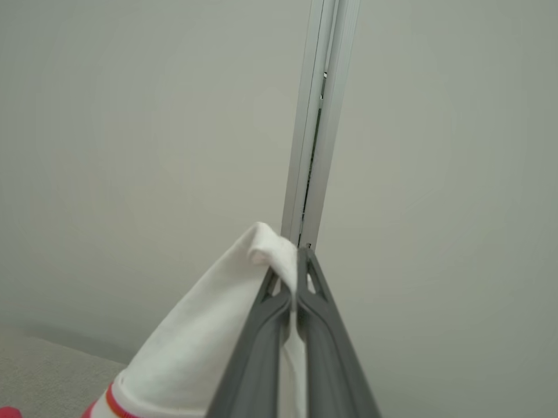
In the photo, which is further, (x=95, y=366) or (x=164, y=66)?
(x=164, y=66)

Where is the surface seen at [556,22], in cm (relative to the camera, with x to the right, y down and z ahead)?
(38.4, -25.9, 38.1)

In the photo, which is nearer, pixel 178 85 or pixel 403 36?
pixel 403 36

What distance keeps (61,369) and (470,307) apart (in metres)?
0.63

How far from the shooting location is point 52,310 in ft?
2.36

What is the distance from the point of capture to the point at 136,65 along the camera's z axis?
552 millimetres

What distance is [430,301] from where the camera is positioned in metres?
0.50

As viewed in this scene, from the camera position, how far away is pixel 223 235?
1.882 ft

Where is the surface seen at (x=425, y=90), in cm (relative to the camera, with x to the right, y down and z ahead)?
(22.5, -18.2, 44.5)

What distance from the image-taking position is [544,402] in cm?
47.1

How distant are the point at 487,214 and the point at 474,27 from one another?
0.28 meters

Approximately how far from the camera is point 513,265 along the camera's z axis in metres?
0.45

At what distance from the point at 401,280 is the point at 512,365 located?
10.21 inches

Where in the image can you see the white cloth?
(209, 348)

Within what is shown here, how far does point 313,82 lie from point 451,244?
0.36 m

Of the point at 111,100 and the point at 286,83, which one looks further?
the point at 111,100

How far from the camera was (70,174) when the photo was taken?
628mm

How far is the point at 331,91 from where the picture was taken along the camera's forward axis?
484 millimetres
